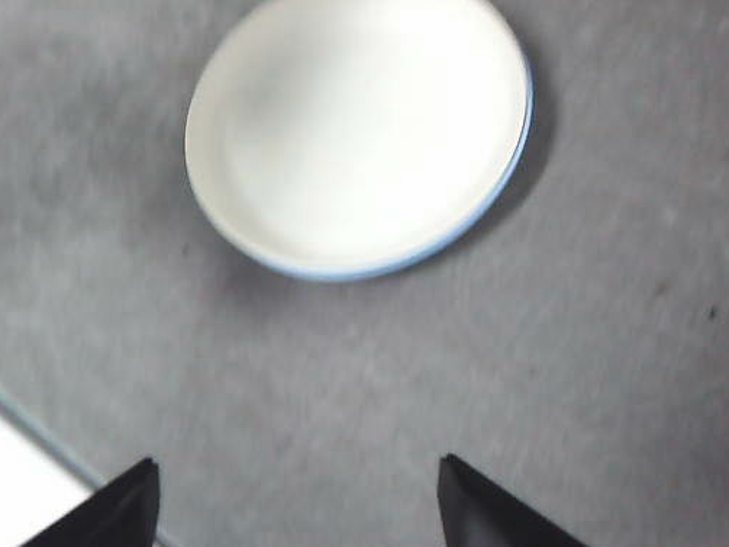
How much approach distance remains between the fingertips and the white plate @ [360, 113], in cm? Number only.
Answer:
32.9
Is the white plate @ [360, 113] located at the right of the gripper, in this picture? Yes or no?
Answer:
Yes
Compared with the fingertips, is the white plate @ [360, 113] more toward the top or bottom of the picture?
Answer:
Top
